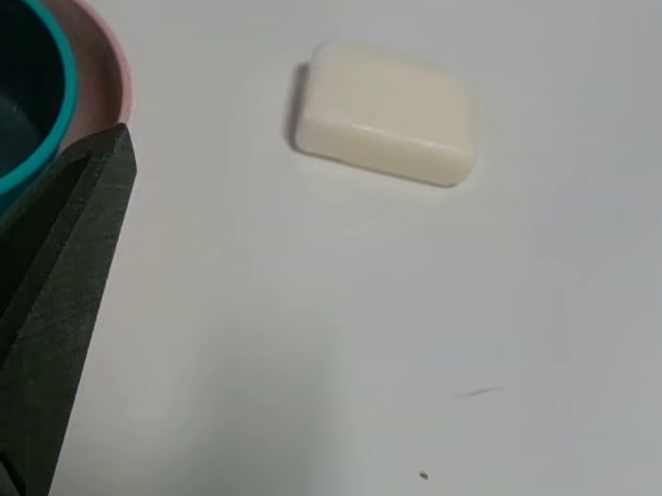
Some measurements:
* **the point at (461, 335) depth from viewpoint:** 33.6 centimeters
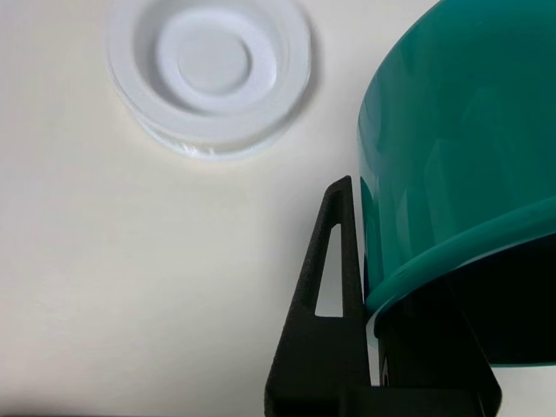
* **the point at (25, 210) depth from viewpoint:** 22.9 centimeters
